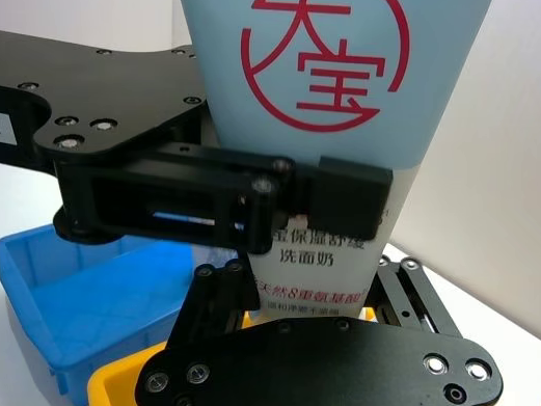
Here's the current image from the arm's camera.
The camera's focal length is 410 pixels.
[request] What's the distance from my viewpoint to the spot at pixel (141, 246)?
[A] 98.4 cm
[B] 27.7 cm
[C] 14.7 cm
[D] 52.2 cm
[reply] D
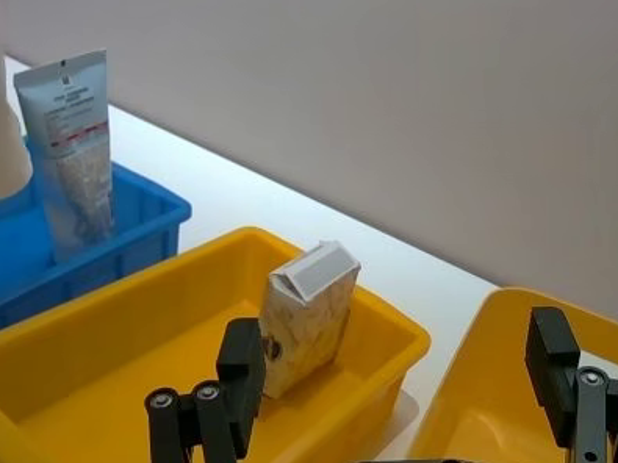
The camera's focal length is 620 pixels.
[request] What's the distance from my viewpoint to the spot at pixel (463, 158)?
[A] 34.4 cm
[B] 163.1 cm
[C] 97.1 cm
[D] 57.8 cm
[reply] D
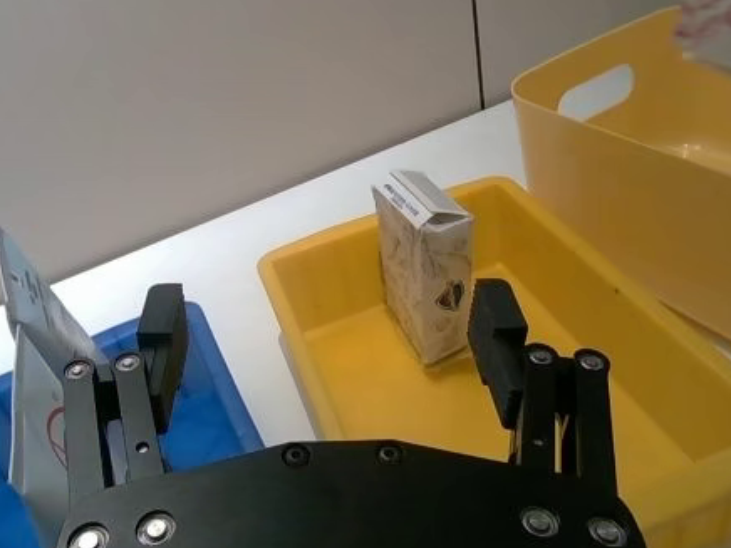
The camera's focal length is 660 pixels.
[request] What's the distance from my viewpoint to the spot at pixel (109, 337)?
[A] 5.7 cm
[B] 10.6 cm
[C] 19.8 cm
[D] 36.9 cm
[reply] D
